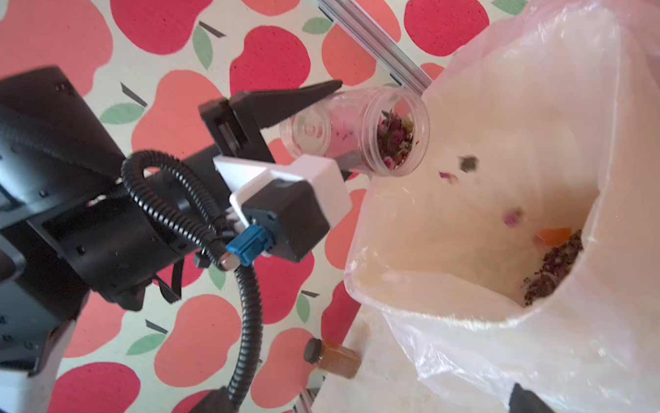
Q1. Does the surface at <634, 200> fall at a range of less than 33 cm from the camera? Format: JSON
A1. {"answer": true}

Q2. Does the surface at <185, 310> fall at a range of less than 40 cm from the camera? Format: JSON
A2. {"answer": false}

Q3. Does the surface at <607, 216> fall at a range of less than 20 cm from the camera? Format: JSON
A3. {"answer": true}

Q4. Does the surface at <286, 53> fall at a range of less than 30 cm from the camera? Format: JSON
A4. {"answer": false}

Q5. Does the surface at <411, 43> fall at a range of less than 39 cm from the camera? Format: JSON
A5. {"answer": false}

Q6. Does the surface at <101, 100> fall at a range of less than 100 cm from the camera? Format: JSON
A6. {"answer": true}

